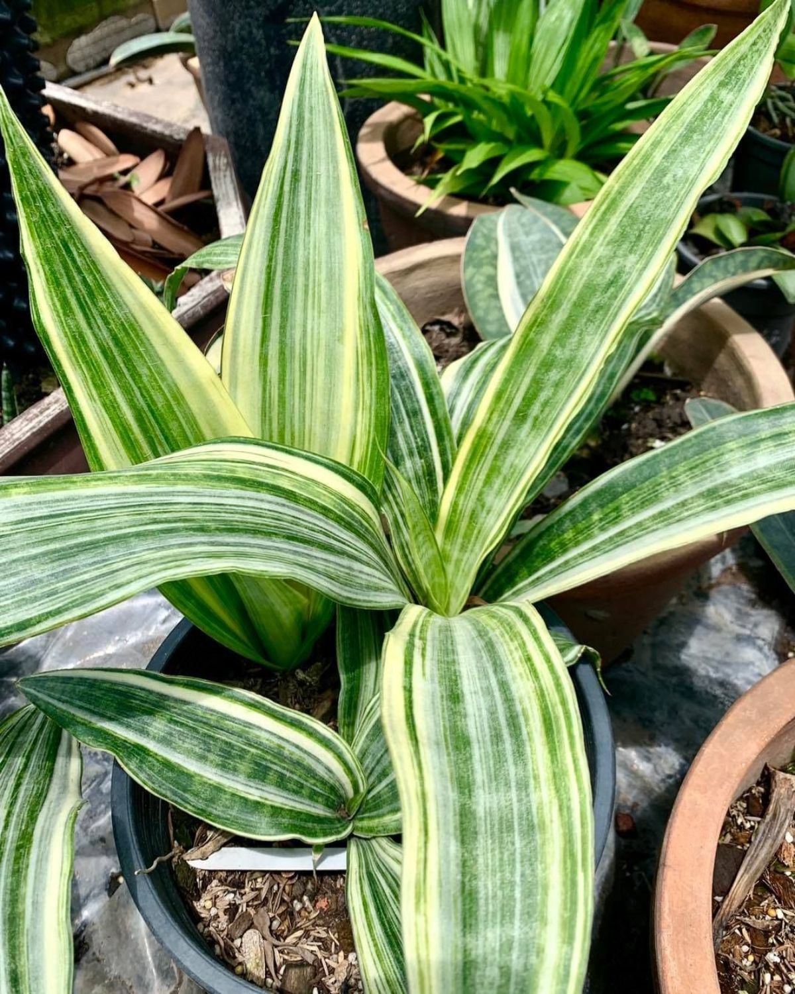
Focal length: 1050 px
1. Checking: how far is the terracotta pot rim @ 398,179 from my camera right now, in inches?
27.9 in
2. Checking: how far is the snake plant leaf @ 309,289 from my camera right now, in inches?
17.9 in
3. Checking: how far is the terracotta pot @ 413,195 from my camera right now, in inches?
27.4 in
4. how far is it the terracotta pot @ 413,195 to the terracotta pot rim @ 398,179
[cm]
2.1 cm
